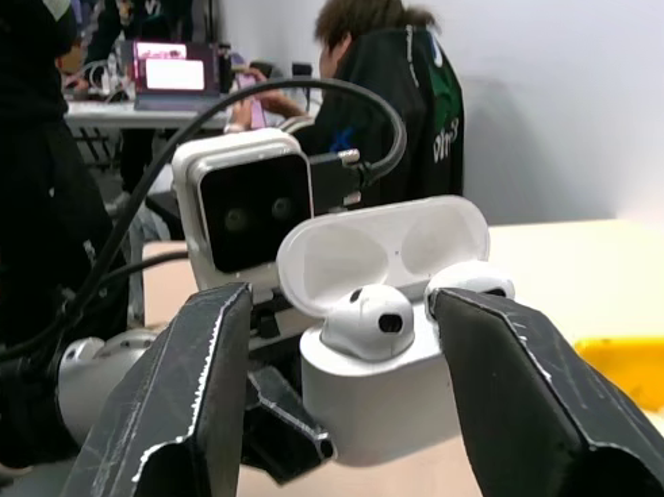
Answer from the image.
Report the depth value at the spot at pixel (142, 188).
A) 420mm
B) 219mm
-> B
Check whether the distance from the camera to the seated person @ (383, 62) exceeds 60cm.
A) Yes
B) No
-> A
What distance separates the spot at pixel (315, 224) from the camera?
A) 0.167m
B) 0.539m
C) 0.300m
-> A
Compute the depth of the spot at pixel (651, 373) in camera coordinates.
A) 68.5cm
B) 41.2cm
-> B
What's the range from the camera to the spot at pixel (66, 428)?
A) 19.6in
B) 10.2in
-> B
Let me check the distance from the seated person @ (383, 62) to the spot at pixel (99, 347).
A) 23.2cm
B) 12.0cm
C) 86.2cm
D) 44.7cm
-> C
